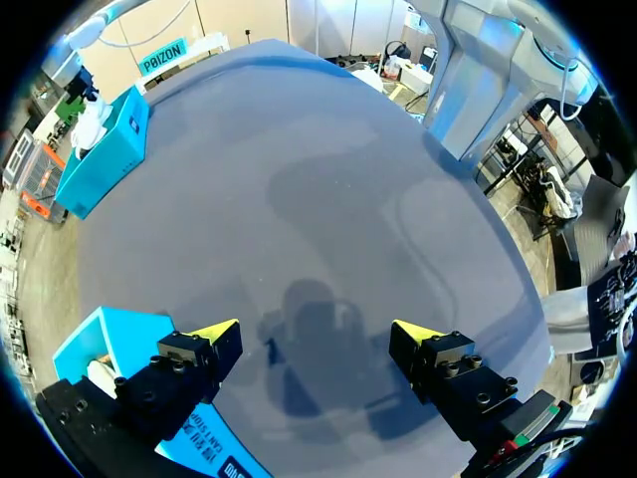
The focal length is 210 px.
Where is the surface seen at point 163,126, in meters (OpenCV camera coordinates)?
(-0.444, -0.339, 0.418)

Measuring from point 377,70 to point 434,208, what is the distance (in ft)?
7.574

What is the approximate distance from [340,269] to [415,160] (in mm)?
269

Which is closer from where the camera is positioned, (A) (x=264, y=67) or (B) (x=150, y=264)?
(B) (x=150, y=264)

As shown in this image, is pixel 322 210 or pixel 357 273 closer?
pixel 357 273

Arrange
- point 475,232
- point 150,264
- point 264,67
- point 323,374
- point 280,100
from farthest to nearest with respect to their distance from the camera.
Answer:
point 264,67, point 280,100, point 475,232, point 150,264, point 323,374

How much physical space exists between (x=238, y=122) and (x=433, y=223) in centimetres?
45.6

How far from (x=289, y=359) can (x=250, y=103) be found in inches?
21.98

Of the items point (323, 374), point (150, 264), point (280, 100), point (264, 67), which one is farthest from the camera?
point (264, 67)

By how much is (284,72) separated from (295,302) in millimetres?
656

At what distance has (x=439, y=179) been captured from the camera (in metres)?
0.351

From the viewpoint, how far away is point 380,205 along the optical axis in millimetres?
328

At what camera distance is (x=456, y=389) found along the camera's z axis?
4.2cm

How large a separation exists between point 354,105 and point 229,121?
30.1 centimetres

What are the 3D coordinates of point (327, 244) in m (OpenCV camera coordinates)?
(0.016, 0.001, 0.305)

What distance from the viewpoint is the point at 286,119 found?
15.70 inches

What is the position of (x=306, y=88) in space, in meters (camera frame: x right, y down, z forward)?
(-0.029, -0.415, 0.449)

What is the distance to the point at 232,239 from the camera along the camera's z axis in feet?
1.006

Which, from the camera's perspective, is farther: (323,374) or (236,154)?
(236,154)

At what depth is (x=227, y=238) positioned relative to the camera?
1.007ft

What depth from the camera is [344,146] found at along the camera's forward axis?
0.371m

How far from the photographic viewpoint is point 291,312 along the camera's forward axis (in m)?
0.273

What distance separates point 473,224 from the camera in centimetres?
32.1
